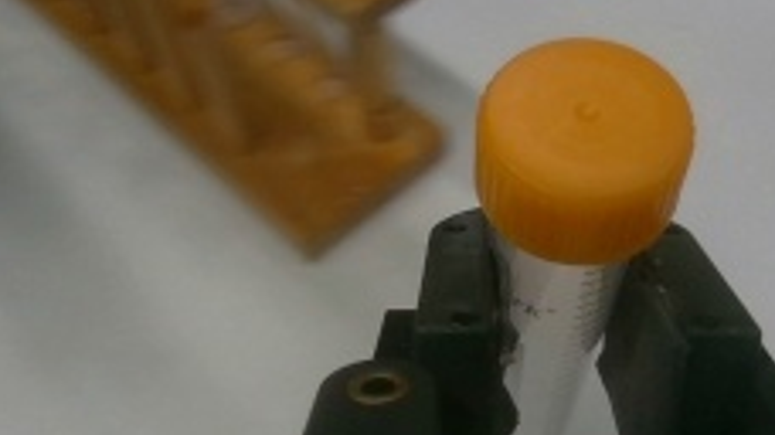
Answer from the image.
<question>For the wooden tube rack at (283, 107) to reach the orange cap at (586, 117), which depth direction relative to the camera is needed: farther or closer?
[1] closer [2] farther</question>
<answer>1</answer>
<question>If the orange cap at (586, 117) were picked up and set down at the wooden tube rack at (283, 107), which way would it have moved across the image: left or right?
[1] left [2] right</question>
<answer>1</answer>
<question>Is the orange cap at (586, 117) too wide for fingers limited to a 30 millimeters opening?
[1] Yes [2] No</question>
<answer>2</answer>
